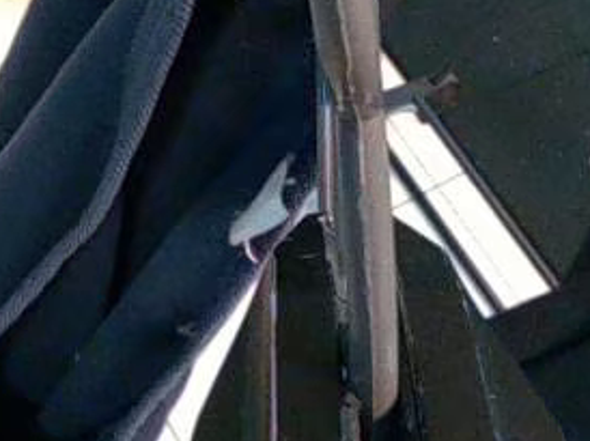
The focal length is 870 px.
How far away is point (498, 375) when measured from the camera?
79 millimetres

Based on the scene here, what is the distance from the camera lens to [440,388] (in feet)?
0.248

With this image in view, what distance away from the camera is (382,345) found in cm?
7.8

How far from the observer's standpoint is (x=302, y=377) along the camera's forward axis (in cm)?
7.6

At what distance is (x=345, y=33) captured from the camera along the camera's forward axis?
0.221 ft

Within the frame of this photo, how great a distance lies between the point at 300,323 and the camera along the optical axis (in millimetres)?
80

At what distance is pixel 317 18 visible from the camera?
6.8 cm

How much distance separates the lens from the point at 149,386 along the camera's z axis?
7.34 inches

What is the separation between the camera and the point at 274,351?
0.255 feet
